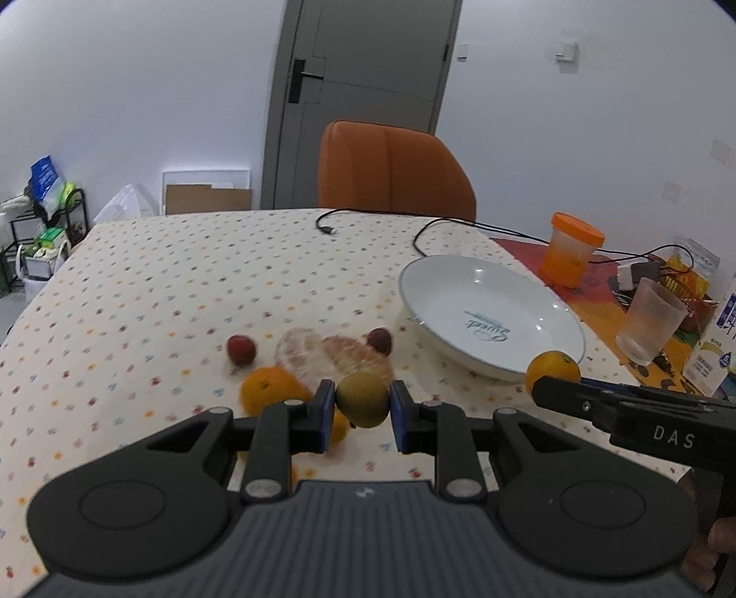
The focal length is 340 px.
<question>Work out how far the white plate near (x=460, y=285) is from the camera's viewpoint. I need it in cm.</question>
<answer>approx. 39.3 centimeters</answer>
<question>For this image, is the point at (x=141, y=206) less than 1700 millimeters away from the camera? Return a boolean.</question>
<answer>true</answer>
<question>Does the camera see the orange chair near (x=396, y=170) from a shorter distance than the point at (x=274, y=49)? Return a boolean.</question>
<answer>true</answer>
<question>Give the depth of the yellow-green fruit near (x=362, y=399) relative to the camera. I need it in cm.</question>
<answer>approx. 13.4 centimeters</answer>
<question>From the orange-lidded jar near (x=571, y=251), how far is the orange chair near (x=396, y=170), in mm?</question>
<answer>approx. 448 millimeters</answer>
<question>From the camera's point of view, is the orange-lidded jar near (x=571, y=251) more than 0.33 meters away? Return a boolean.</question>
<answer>true</answer>
